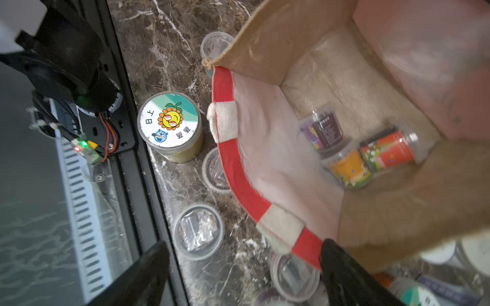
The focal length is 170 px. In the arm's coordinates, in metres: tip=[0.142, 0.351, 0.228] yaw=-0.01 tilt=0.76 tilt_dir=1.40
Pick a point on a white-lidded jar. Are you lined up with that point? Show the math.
White-lidded jar: at (169, 115)
Where the gripper would land if it went straight down: (225, 219)
Error right in the picture ≈ -0.087 m
Error up in the picture ≈ 0.134 m
Picture right, in the arm's axes = (cos(yaw), sin(yaw)) = (cos(-0.01), sin(-0.01)) = (1.000, -0.010)
Picture up, in the arm's axes = (-sin(yaw), cos(yaw)) = (0.010, 1.000)
Move = error right × picture right + error up × picture up = -0.087 × (1.000, -0.010) + 0.134 × (0.010, 1.000) = (-0.086, 0.135) m
Goal = tip + move = (0.142, 0.351) + (-0.086, 0.135) = (0.056, 0.486) m
Length of the move = √((-0.086)² + 0.135²) = 0.160 m
Lined up (within 0.02 m)? 0.160 ≥ 0.02, so no
